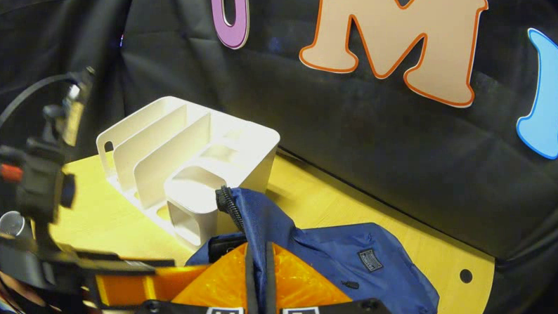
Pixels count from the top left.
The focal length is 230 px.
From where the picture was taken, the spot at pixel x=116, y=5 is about 492 millimeters away.
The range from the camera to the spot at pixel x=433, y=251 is 450 millimeters.
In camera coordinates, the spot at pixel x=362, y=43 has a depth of 362 millimeters.
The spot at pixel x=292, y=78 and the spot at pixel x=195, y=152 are 294 millimeters apart.
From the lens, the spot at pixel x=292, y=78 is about 490 millimeters away.
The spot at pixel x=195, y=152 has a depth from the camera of 477 millimeters.
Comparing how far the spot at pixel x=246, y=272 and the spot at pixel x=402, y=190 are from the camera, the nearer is the spot at pixel x=246, y=272.
